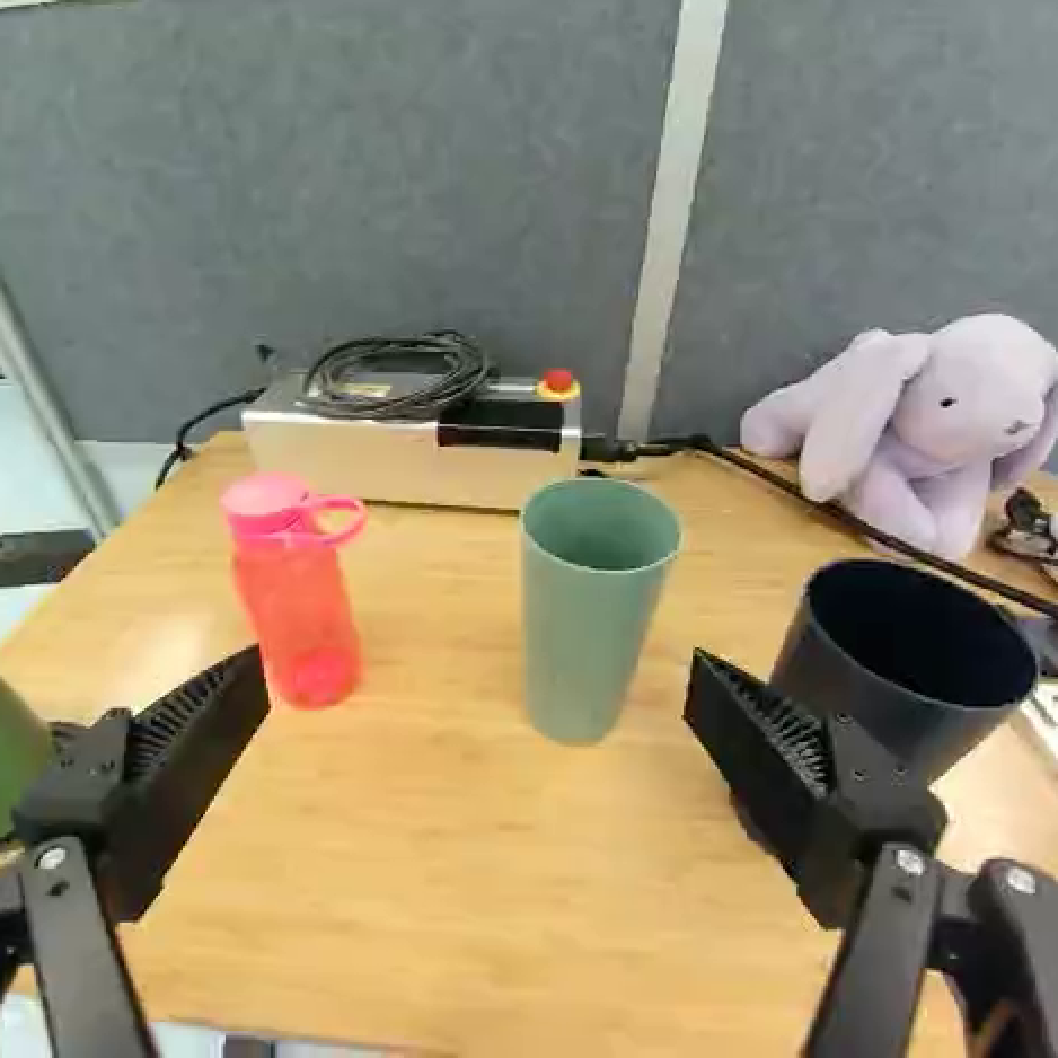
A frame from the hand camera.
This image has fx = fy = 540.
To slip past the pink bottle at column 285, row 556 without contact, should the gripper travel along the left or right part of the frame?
right
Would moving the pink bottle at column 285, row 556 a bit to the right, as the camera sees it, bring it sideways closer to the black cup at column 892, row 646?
yes
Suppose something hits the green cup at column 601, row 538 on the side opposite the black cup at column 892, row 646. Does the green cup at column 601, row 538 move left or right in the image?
right
